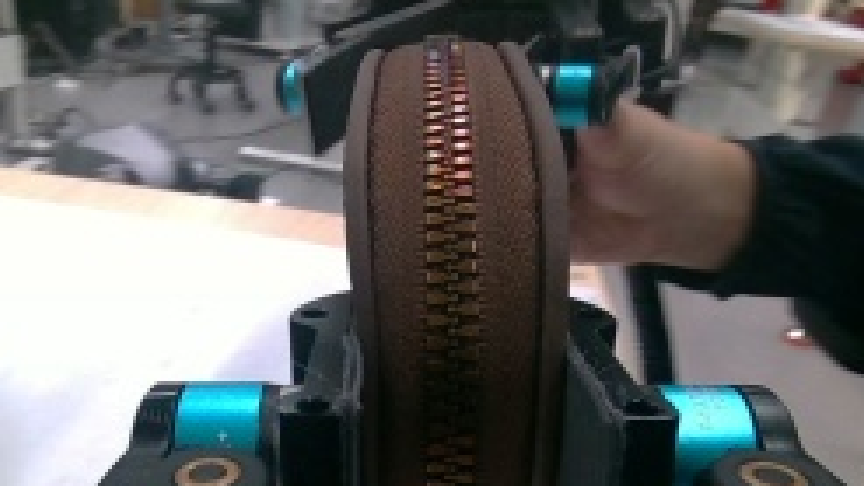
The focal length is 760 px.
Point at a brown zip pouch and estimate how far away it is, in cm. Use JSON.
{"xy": [456, 173], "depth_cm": 8.5}
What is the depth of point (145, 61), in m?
3.64
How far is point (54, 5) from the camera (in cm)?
333.3
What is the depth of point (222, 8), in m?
3.81
